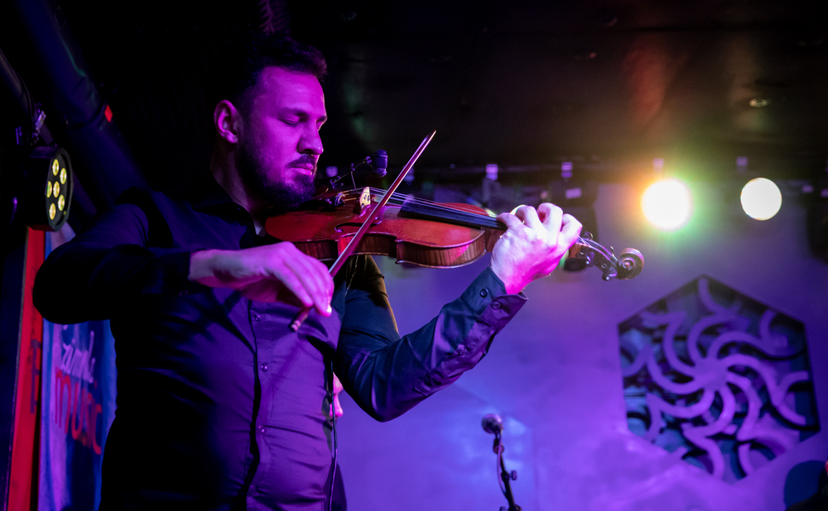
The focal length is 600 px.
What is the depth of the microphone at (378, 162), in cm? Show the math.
Edges: (379, 149), (380, 176)
True span across the line of sight: about 8.4 cm
Apparent span = sqrt((380 - 379)^2 + (176 - 149)^2) = 27 px
Depth = focal length * true span / apparent span = 600 * 8.4 / 27 = 186.7 cm
